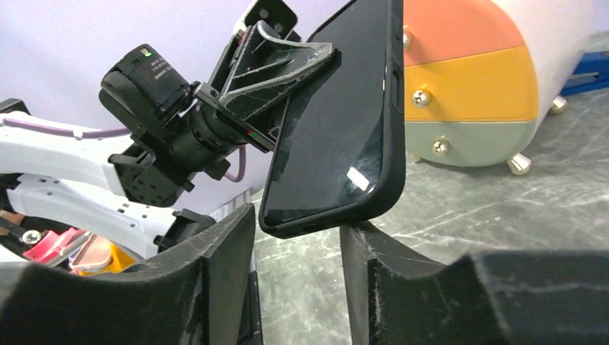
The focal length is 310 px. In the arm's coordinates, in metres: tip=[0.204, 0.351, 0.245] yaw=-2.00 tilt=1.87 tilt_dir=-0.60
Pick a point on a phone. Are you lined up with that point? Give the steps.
Phone: pixel (337, 175)
Where the gripper would land if lowered straight down: (298, 210)
Error right in the image ≈ 0.029 m
Error up in the image ≈ -0.017 m (as if seen from straight overhead; perspective puts the point's pixel above the landing spot)
Image right, in the arm's axes = (cos(yaw), sin(yaw)) = (cos(-2.00), sin(-2.00)) = (-0.416, -0.909)
Image up, in the arm's axes = (-sin(yaw), cos(yaw)) = (0.909, -0.416)
Move = error right × image right + error up × image up = 0.029 × (-0.416, -0.909) + (-0.017) × (0.909, -0.416) = (-0.028, -0.019) m
New position = tip + move = (0.204, 0.351) + (-0.028, -0.019) = (0.176, 0.332) m
Length of the move = √((-0.028)² + (-0.019)²) = 0.034 m
Lined up (within 0.02 m)? 0.034 ≥ 0.02, so no
